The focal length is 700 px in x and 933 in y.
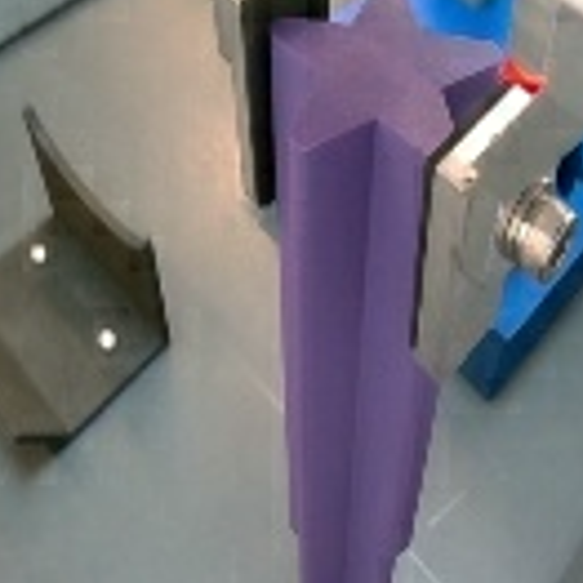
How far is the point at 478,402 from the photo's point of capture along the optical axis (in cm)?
42.9

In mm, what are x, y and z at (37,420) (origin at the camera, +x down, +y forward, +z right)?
(56, 401, -145)

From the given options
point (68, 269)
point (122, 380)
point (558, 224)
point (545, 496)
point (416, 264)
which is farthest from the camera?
point (68, 269)

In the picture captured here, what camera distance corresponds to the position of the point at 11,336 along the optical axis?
1.466 ft

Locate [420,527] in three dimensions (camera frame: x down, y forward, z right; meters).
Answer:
(0.102, 0.389, 0.074)

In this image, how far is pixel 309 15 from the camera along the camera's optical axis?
0.460 ft

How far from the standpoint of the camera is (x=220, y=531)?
38.9 cm

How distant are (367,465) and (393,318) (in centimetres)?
4.6

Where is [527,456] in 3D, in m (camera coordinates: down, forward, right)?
(0.075, 0.410, 0.144)

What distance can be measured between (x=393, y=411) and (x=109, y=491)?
0.286 metres

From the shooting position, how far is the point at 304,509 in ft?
0.614

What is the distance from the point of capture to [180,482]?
1.327 ft

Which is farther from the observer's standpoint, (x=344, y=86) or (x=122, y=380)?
(x=122, y=380)

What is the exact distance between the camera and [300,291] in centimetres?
13.9

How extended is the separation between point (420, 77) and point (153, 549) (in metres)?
0.312

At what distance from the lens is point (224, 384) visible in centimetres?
43.7

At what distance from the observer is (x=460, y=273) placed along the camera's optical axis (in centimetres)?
11.1

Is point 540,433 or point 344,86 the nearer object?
point 344,86

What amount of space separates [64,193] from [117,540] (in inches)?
6.75

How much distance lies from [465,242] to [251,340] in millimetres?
351

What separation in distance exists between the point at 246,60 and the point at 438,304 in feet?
0.168

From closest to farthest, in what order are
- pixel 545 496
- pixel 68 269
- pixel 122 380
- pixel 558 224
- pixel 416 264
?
pixel 558 224 < pixel 416 264 < pixel 545 496 < pixel 122 380 < pixel 68 269

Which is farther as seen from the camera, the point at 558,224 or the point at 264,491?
the point at 264,491
